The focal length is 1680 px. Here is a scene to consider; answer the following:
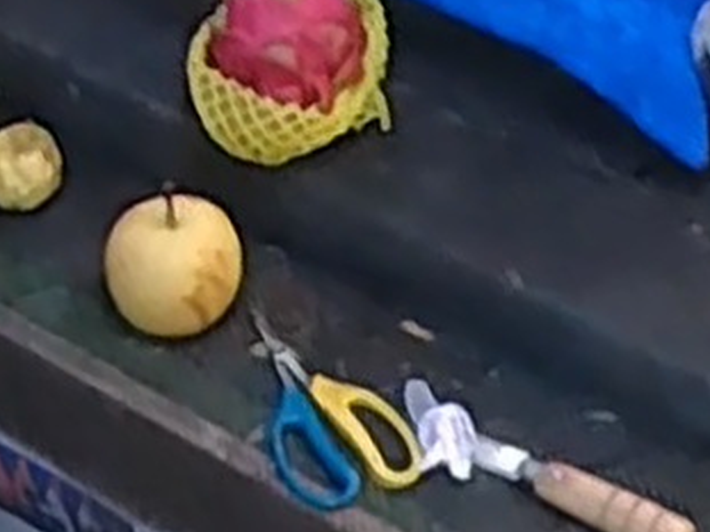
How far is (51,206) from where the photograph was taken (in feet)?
3.389

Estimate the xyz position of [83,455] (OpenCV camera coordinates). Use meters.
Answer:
(-0.165, 0.115, 1.009)

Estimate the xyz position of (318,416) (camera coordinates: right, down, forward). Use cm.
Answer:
(-2.1, 8.5, 95.2)

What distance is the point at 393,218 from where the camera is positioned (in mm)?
975

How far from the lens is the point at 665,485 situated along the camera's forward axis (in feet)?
3.145

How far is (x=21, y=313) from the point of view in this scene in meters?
1.001

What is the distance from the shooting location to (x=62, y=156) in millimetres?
1048

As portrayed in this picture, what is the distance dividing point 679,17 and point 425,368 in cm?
24.9

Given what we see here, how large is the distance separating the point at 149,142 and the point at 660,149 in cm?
30.7

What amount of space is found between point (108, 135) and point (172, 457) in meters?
0.214

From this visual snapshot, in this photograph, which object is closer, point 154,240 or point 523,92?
point 154,240

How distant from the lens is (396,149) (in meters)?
1.007

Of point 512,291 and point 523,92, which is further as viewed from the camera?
point 523,92

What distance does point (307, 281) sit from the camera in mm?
994

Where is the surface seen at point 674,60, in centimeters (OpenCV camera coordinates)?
(18.1, -11.7, 96.8)

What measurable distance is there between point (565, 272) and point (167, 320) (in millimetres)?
227

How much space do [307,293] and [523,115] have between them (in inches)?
6.95

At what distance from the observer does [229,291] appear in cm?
95.4

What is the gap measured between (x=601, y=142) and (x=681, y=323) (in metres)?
0.144

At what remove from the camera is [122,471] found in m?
1.004
